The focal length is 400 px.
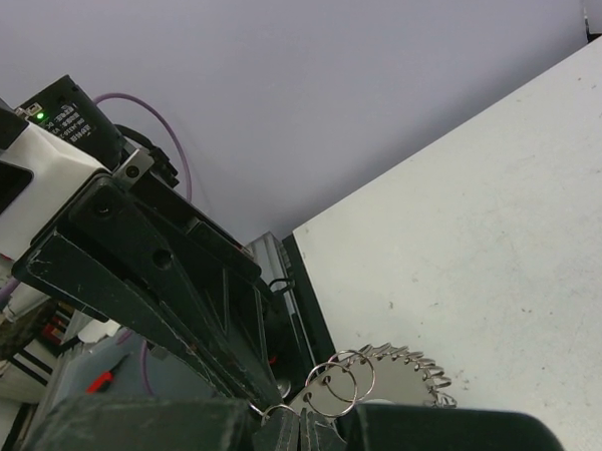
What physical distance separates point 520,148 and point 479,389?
0.390m

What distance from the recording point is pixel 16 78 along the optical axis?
58.7 centimetres

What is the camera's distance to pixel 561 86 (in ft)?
2.177

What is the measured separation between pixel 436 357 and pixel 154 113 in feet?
1.842

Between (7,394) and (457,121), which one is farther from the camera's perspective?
(7,394)

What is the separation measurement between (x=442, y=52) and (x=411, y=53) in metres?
0.062

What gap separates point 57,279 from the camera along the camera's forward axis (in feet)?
0.528

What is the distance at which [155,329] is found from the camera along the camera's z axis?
161 mm

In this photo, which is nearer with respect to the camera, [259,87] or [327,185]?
[259,87]

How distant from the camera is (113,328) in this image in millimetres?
864

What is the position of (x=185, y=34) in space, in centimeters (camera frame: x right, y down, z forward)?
(-18.1, -30.0, 60.9)

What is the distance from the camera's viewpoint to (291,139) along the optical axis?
733 mm

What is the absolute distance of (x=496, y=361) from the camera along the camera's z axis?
0.395 m

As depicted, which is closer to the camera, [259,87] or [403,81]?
[259,87]

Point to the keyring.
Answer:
(387,382)

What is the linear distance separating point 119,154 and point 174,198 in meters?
0.069

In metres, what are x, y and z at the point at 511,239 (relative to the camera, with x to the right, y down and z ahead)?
(0.263, 0.017, 0.492)

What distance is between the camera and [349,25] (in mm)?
657
